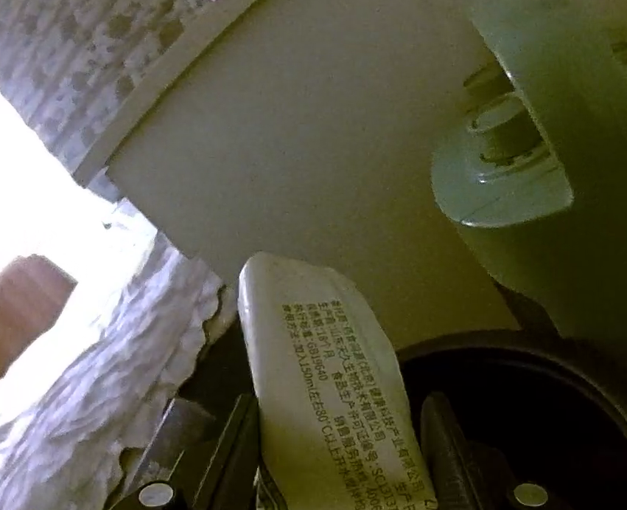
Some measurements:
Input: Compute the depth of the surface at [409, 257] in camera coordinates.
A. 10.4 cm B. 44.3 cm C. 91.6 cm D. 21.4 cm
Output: B
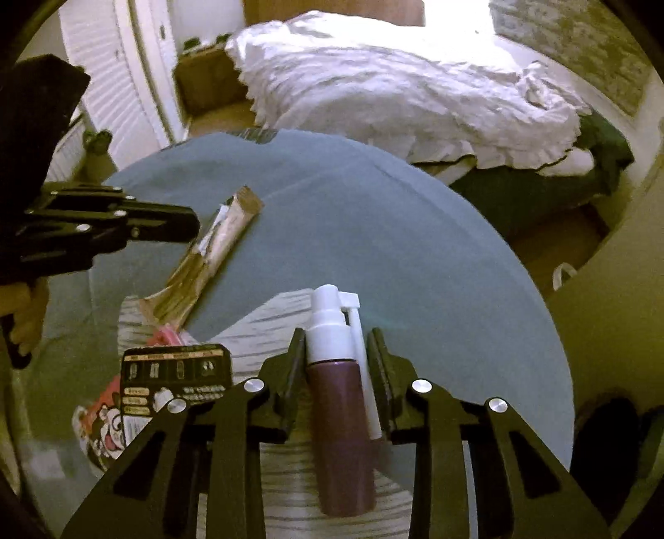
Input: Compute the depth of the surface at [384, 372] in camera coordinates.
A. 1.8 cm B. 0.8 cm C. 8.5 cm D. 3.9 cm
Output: C
